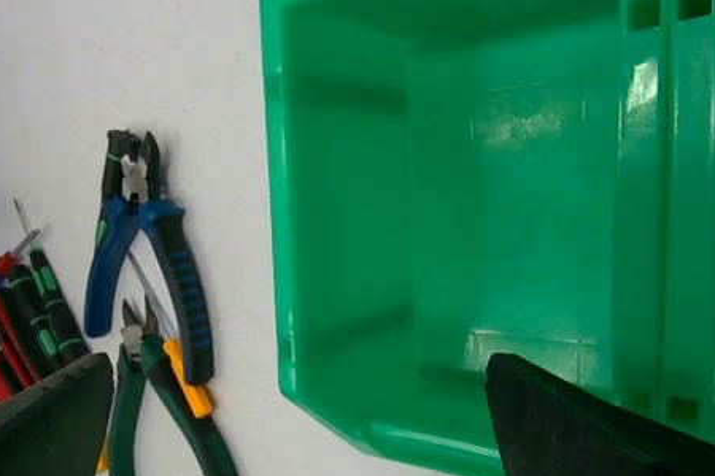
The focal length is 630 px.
In the camera image, does the dark green stubby screwdriver at (62, 321) fail to be on the gripper's right? yes
If I flick the green container tray at (536, 91) sideways toward whichever left-or-right border of the image is closest, does it go left or right? right
Once the photo is flipped left to right, which side of the frame holds the green container tray at (536, 91), left or right? left
